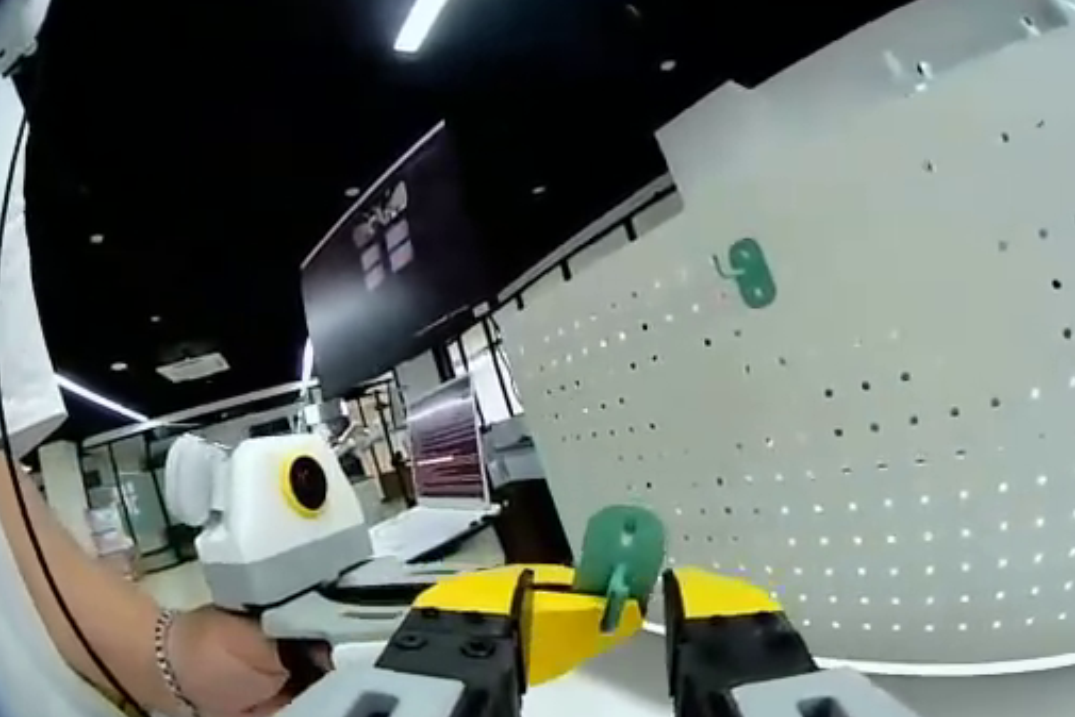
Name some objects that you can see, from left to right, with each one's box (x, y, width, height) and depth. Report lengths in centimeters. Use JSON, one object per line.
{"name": "black television screen", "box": [302, 126, 190, 272], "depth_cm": 75.4}
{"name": "laptop", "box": [370, 374, 126, 188], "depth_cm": 83.9}

